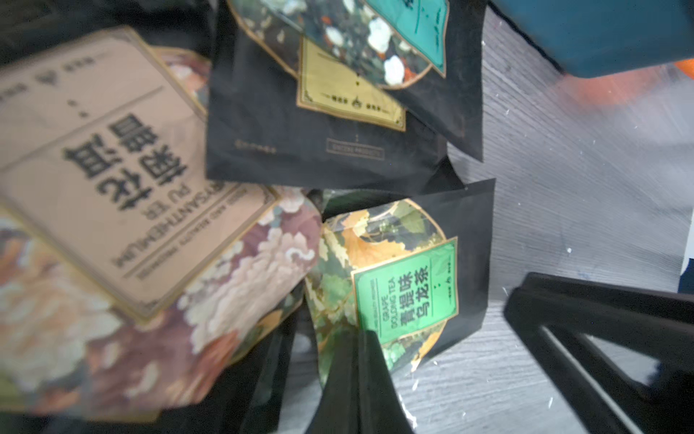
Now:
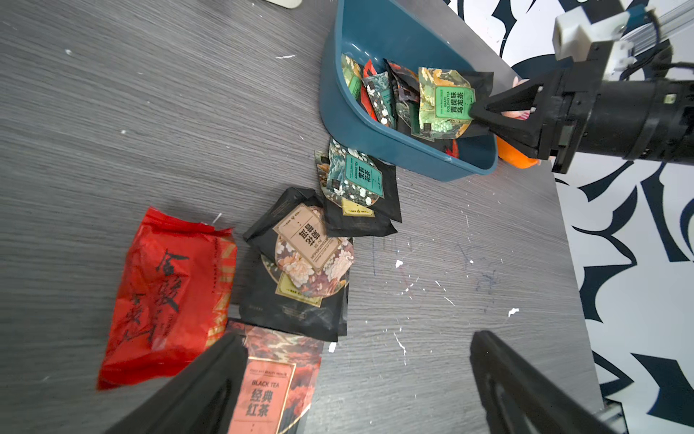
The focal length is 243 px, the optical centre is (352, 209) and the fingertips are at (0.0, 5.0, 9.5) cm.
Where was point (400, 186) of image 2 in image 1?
[485, 65]
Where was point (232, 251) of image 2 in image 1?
out of view
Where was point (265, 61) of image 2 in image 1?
out of view
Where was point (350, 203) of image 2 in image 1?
[328, 67]
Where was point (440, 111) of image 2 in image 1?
out of view
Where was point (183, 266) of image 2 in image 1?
out of view
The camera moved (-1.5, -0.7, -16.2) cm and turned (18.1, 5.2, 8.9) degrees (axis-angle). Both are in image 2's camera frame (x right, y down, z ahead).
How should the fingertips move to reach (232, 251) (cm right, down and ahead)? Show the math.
Match in image 1: out of view, so can't triangulate
Depth: about 17.0 cm
Right of the camera: about -8.4 cm
Down from the camera: about 2.7 cm
From the fingertips = (right, down, depth) - fingertips = (-8.4, 2.7, 17.0) - (0.0, 5.0, 9.5) = (-8.4, -2.3, 7.5) cm
Would the fingertips close on that exact spot? no
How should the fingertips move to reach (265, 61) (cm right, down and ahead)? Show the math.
Match in image 1: out of view, so can't triangulate
Depth: about 24.1 cm
Right of the camera: about -8.7 cm
Down from the camera: about -13.8 cm
From the fingertips = (right, down, depth) - fingertips = (-8.7, -13.8, 24.1) - (0.0, 5.0, 9.5) = (-8.7, -18.8, 14.6) cm
Would the fingertips close on that exact spot? no
